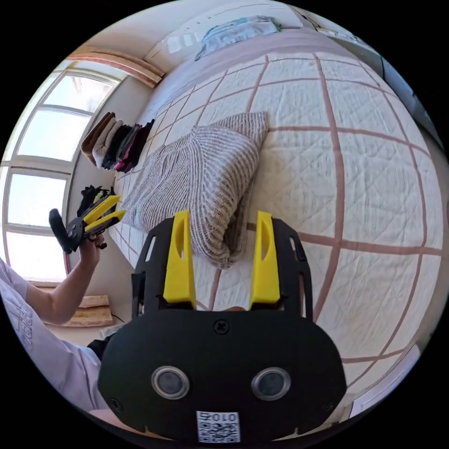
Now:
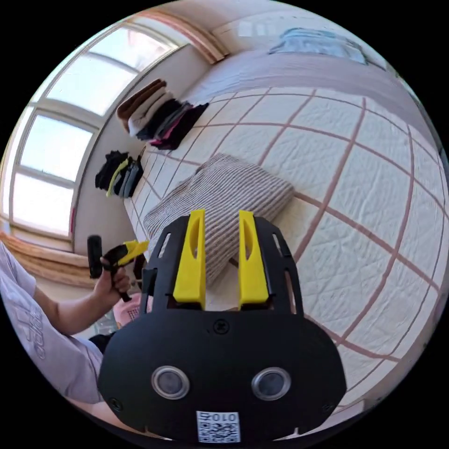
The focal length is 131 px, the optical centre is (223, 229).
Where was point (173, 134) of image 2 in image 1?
[131, 153]
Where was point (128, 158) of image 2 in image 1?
[102, 190]
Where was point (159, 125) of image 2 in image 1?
[117, 149]
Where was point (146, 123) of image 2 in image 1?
[106, 150]
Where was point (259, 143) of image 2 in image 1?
[189, 125]
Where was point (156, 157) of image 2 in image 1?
[124, 179]
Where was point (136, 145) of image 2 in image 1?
[107, 178]
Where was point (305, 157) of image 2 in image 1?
[219, 115]
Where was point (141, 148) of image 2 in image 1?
[111, 180]
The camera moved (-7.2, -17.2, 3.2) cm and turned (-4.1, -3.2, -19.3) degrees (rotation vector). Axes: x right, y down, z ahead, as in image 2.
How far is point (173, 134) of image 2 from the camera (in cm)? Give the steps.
Match in image 1: (131, 153)
Lens distortion: too large to triangulate
Depth ≈ 60.4 cm
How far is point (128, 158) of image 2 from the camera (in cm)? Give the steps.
Match in image 1: (102, 190)
Lens distortion: too large to triangulate
Depth ≈ 100.4 cm
